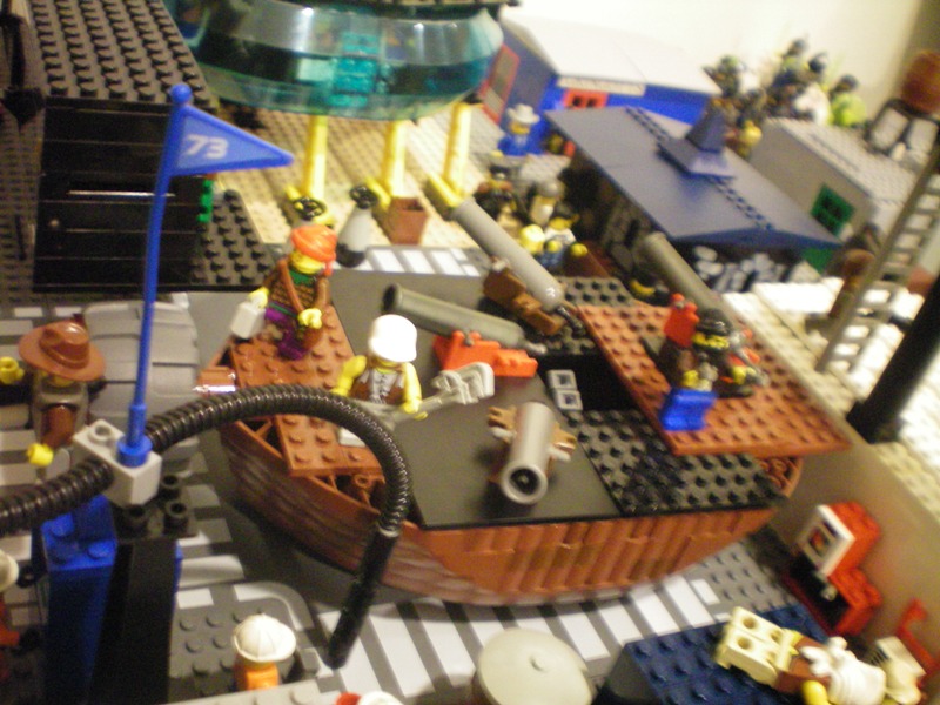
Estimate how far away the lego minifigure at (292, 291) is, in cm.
31.1
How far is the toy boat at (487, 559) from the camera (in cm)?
36.6
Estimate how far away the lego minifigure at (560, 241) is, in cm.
50.1
